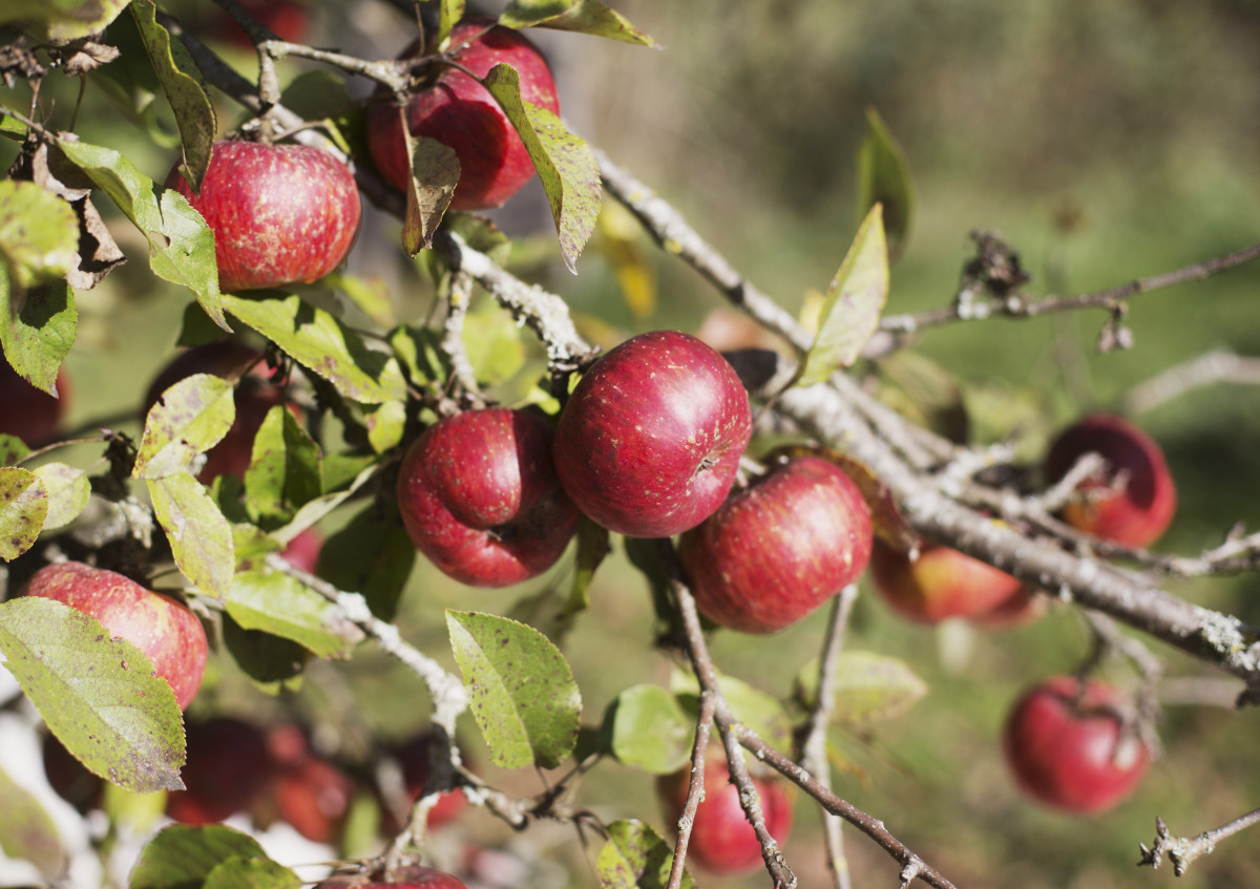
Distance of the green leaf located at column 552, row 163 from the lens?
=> About 38.2 cm.
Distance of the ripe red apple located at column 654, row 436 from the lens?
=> About 40.2 cm.
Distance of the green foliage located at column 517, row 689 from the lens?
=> About 43.7 cm.
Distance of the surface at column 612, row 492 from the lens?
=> About 40.6 cm.
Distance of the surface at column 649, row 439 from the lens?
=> About 40.1 cm.
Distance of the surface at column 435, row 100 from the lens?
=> About 42.9 cm.
